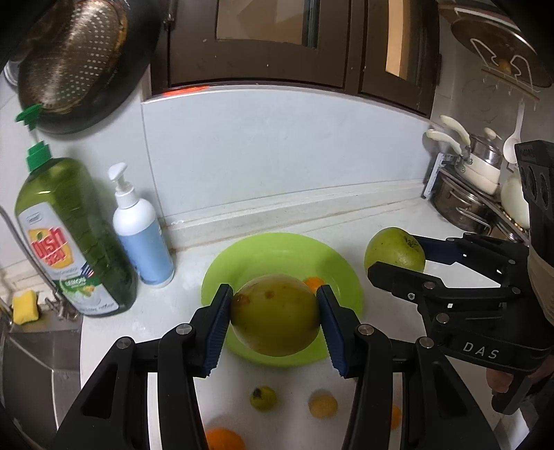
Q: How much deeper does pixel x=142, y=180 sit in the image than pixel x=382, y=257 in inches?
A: My estimate is 5.0 inches.
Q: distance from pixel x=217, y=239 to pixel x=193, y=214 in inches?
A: Approximately 2.4 inches.
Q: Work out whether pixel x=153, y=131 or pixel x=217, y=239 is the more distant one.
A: I think pixel x=217, y=239.
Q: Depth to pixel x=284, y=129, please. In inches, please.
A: 12.0 inches or so.
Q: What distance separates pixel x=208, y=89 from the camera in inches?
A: I'd say 9.3 inches.
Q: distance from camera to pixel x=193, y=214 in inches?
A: 13.2 inches or so.
